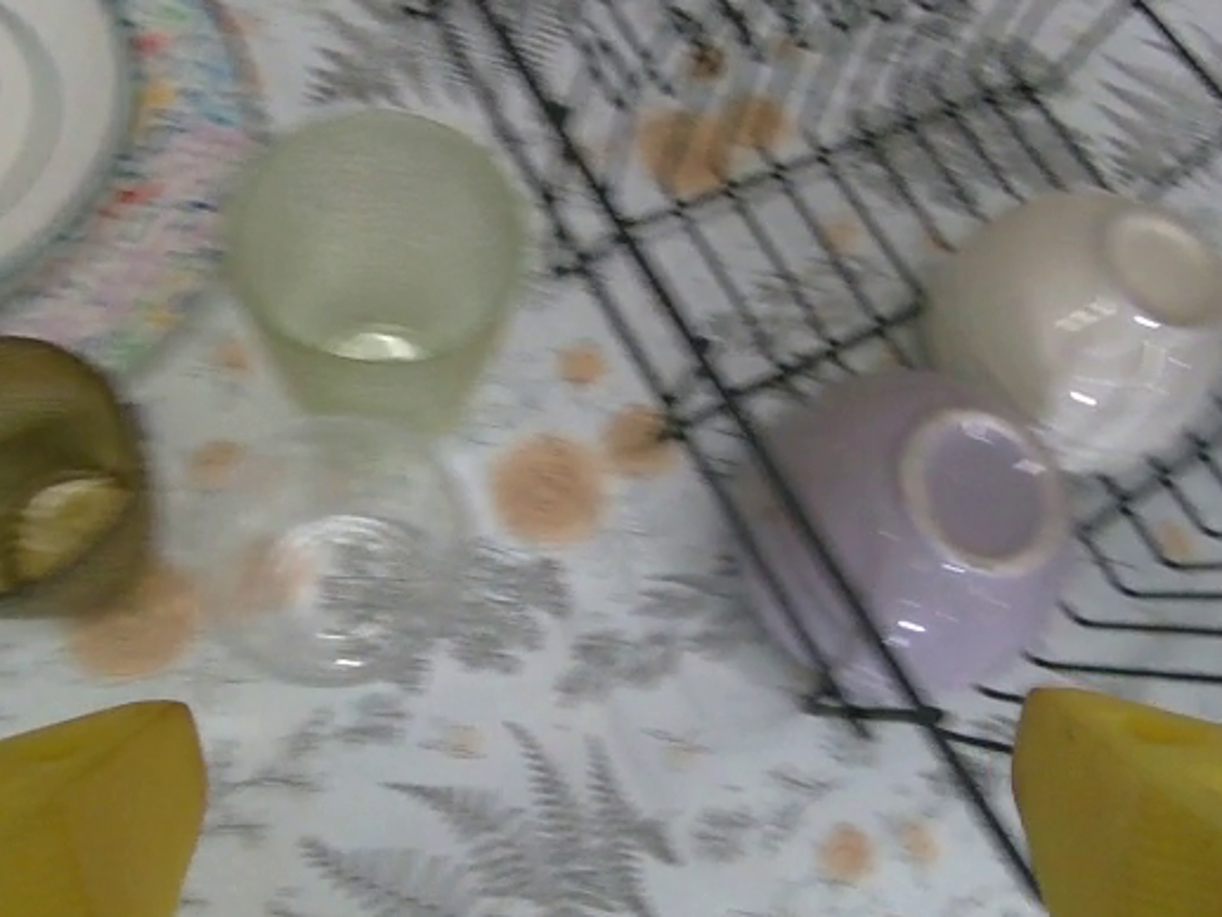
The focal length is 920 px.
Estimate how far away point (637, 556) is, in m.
0.341
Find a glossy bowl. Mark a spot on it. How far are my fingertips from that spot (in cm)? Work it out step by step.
Where the fingertips would meet: at (602, 740), depth ≈ 9.4 cm
Glossy bowl: at (1083, 306), depth ≈ 32.0 cm
Ahead = object depth - fingertip depth = 32.0 - 9.4 = 22.6 cm
Right of the fingertips ≈ 17.3 cm
Down from the fingertips ≈ -6.8 cm
Total distance = √(ahead² + right² + down²) = √(22.6² + 17.3² + (-6.8)²) = 29.3 cm
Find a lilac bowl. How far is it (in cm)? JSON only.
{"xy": [925, 485], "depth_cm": 27.2}
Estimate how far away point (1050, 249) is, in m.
0.331
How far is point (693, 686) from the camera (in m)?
0.327
